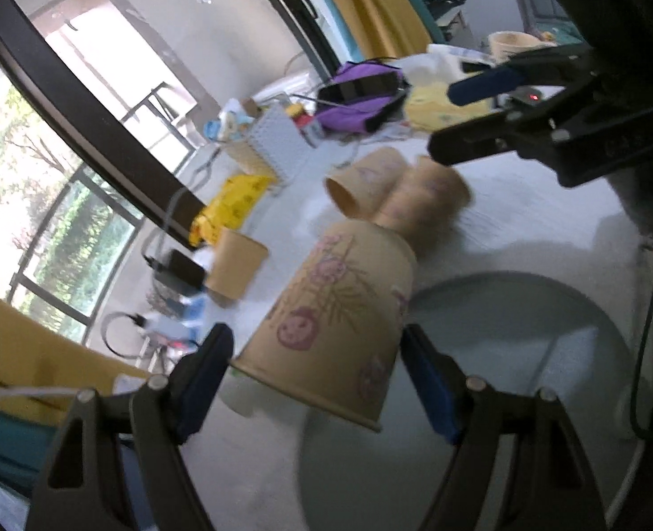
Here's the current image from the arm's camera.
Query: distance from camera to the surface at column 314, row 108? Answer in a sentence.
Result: The camera is separated from the surface at column 314, row 108 by 18.1 inches.
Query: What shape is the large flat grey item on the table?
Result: Round
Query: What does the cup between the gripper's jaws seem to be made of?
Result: Paper
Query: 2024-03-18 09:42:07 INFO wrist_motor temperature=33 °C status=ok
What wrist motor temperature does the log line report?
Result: 33 °C
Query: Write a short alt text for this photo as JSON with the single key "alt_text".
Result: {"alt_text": "Robot gripper around a brown floral cup above a cluttered white table by a window"}
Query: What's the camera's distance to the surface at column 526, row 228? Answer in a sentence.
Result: Along the camera's viewing axis, the surface at column 526, row 228 is 8.5 inches out.
